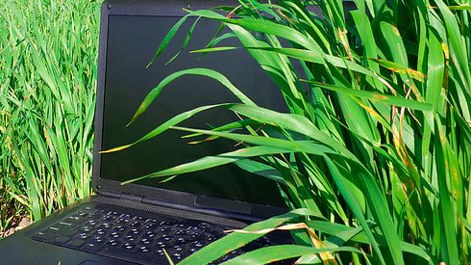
Checking point 462,220 against the laptop screen, the farther from the camera turns out to be the laptop screen.
Looking through the camera, the laptop keyboard is about 31.9 inches away.
Depth-wise, of the laptop at 149,207 and point 76,142, the nearer is the laptop at 149,207.
The camera is separated from point 161,158 by 34.8 inches.
The photo places point 193,212 at a depth of 33.8 inches.
The direct distance between the laptop at 149,207 and the laptop keyboard at 134,235 works out to 3.1 inches.
Measured point to point, point 76,142 and the laptop screen at 176,100 are 10.7 inches apart.
The 3D distance between point 193,212 and point 462,220 comes to 14.6 inches.
